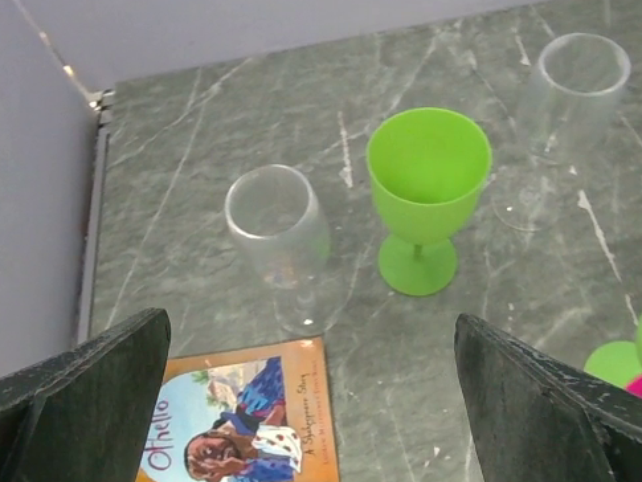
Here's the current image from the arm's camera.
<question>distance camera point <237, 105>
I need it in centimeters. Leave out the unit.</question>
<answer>62.5</answer>
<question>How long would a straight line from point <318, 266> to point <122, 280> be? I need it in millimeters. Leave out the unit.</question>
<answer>248</answer>
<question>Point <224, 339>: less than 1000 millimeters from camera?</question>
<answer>yes</answer>
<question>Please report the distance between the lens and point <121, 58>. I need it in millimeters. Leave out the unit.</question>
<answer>643</answer>
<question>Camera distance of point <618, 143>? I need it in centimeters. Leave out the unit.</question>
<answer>53.4</answer>
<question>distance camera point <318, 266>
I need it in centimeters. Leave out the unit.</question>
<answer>38.9</answer>
